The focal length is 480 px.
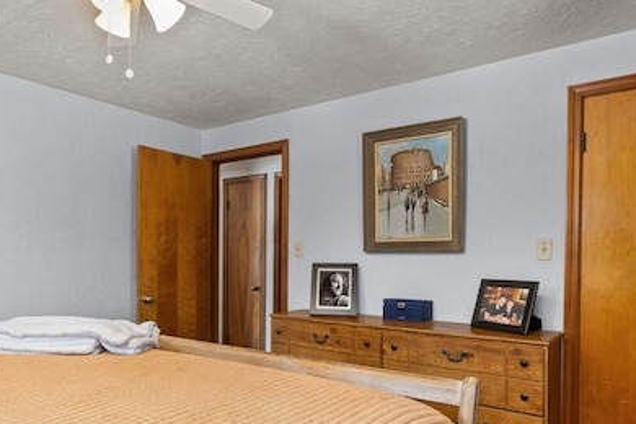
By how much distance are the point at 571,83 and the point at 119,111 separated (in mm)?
2715

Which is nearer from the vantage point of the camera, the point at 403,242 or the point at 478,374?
the point at 478,374

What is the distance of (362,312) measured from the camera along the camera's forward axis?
316cm

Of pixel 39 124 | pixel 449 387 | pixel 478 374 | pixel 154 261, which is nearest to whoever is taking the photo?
pixel 449 387

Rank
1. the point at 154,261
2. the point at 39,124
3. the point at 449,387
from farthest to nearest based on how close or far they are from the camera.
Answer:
the point at 154,261 > the point at 39,124 > the point at 449,387

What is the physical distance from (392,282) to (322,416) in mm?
2055

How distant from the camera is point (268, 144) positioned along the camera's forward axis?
3656 millimetres

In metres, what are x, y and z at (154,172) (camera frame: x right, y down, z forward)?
(-1.20, -0.29, 3.38)

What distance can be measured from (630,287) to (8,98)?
3432 millimetres

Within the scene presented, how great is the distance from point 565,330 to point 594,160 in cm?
84

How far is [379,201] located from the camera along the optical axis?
124 inches

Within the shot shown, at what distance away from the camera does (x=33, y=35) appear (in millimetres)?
2203

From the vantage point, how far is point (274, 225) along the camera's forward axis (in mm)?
4745

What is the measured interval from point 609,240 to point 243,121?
249cm

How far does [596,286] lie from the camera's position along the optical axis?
2.58 meters

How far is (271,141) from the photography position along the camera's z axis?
3663 millimetres

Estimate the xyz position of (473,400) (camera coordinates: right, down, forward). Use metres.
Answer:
(0.40, 0.50, 1.32)

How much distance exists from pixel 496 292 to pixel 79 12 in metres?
2.45

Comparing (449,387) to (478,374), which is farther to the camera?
(478,374)

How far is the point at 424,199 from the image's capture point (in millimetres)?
3004

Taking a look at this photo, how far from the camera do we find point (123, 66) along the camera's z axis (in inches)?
104

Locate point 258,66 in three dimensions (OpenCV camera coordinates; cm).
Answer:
(-35, -81, 274)

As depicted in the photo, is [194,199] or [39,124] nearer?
[39,124]
